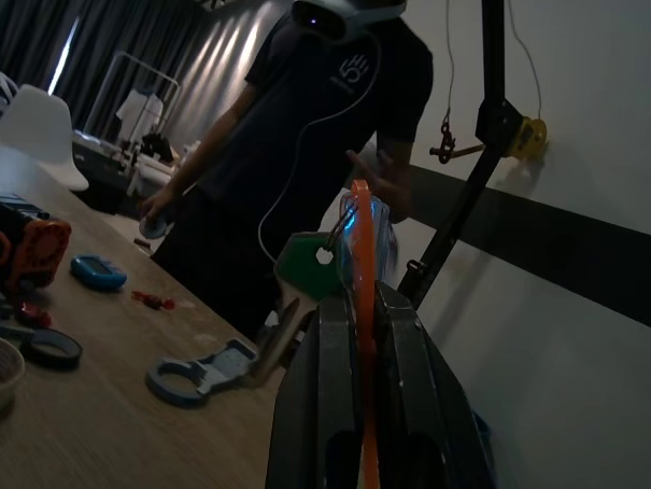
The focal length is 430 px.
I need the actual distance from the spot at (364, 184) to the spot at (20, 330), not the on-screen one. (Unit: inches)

14.8 inches

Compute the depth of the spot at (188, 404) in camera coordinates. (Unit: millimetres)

401 millimetres

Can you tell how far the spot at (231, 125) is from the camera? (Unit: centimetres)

103.5 centimetres

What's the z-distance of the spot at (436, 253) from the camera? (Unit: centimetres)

155.2 centimetres

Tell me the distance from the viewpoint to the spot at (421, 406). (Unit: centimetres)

6.9 centimetres

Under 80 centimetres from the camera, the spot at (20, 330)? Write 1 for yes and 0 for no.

1

